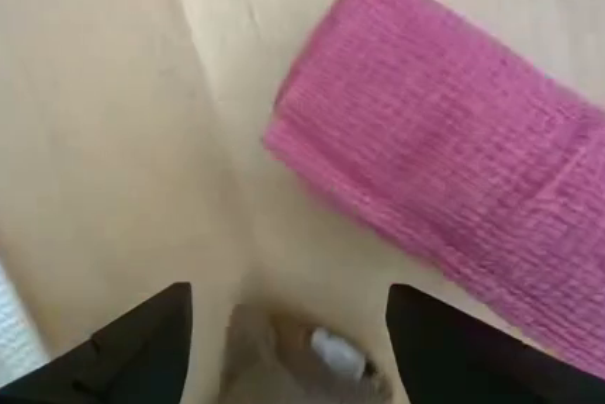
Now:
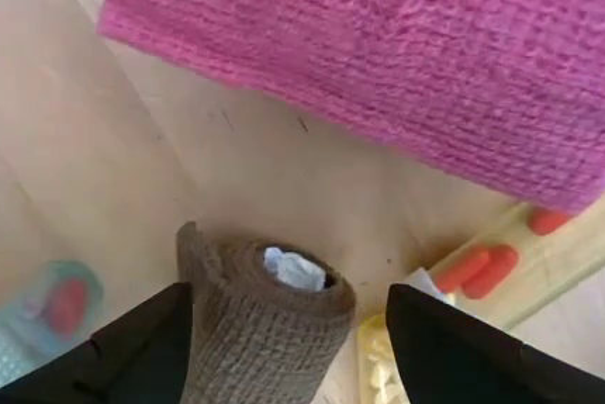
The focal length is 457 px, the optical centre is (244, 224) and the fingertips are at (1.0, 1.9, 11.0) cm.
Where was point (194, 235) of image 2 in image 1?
[255, 315]
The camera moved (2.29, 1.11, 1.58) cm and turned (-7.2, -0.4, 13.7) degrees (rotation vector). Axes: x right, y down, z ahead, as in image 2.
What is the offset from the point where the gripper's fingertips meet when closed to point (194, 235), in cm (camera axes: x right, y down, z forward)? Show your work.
Same point in image 1: (255, 315)
Lens distortion: small
Without the rotation = (255, 315) rotated by (7.2, 0.4, -13.7) degrees = (272, 252)
Disparity in x = 272 - 194 = 78 px
Pixels from centre = 272 - 244 = 28 px
Depth = (focal length · move right - pixels from centre · move ahead) / disparity = (457 · 2.29 - 28 · 1.58) / 78 = (1046.53 - 44.24) / 78 = 1002.29 / 78 = 12.8 cm
Right of the camera = (x - centre x) · depth / focal length = (194 - 244) · 12.8 / 457 = -1.4 cm
Down from the camera = (y - centre y) · depth / focal length = (235 - 224) · 12.8 / 457 = 0.3 cm
From the fingertips = (right, down, depth) - fingertips = (-1.4, 0.3, 12.8) - (1.0, 1.9, 11.0) = (-2.4, -1.6, 1.8) cm
Would closing now pinch that exact spot? no
